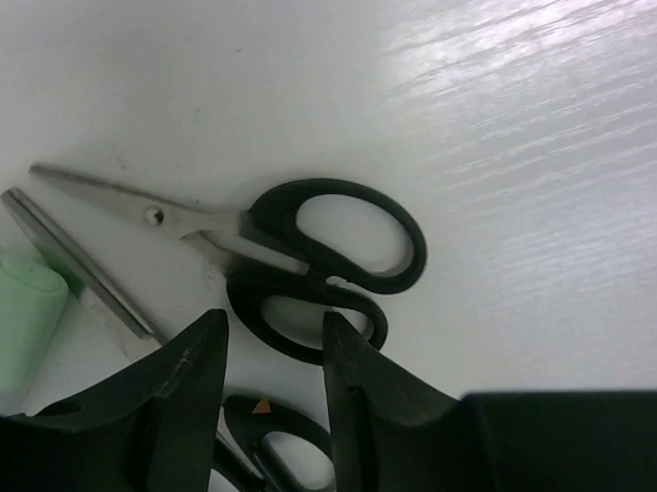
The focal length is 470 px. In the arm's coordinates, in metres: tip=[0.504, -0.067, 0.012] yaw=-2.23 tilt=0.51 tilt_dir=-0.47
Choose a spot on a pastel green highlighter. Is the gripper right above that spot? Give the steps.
Pastel green highlighter: at (11, 328)
Going straight down, the gripper lands at: (273, 318)
Gap right in the image ~ -0.077 m
Gap up in the image ~ 0.002 m
Image right, in the arm's axes = (cos(yaw), sin(yaw)) = (cos(-2.23), sin(-2.23)) = (-0.612, -0.790)
Image up, in the arm's axes = (-sin(yaw), cos(yaw)) = (0.790, -0.612)
Move = gap right * image right + gap up * image up = -0.077 * (-0.612, -0.790) + 0.002 * (0.790, -0.612) = (0.049, 0.060) m
New position = tip + move = (0.504, -0.067) + (0.049, 0.060) = (0.553, -0.007) m
Length of the move = sqrt(0.049**2 + 0.060**2) = 0.077 m
Lined up (within 0.02 m)? 0.077 >= 0.02, so no
